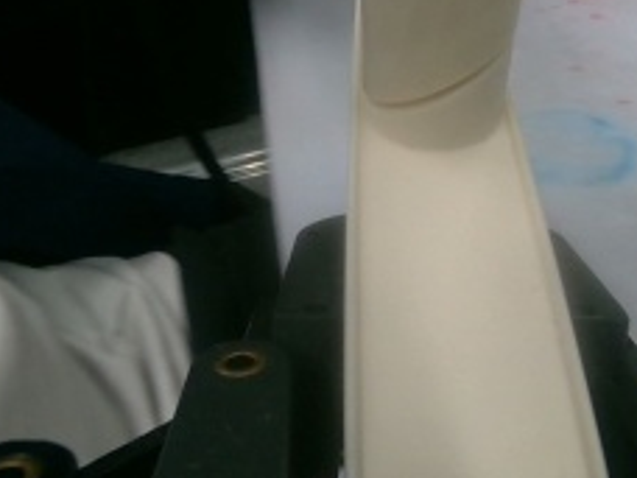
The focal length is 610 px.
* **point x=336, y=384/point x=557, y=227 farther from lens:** point x=557, y=227
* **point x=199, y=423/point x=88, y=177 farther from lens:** point x=88, y=177
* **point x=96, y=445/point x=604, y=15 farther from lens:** point x=604, y=15
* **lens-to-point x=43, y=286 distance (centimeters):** 28.4
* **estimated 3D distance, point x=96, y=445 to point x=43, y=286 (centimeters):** 10.2
